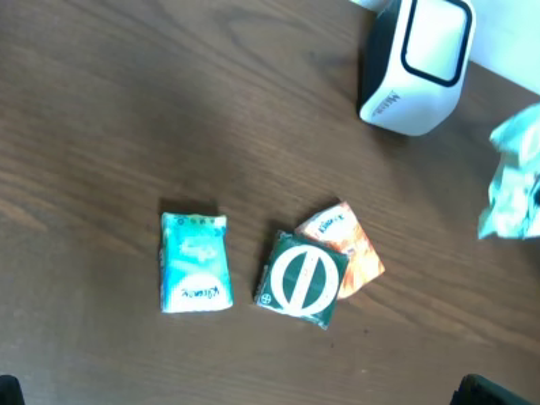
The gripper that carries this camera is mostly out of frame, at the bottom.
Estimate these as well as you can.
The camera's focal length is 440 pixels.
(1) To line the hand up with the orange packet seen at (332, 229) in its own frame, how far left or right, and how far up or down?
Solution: right 85 millimetres, down 86 millimetres
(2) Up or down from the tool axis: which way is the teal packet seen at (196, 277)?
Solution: down
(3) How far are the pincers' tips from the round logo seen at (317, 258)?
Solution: approximately 274 millimetres
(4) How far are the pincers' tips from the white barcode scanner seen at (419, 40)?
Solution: approximately 432 millimetres
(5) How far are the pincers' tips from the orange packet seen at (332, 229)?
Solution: approximately 310 millimetres
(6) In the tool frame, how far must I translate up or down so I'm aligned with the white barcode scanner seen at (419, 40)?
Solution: up 64 millimetres
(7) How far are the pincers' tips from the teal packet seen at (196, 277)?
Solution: approximately 237 millimetres
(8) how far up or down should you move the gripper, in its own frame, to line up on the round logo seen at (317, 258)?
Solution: down 96 millimetres
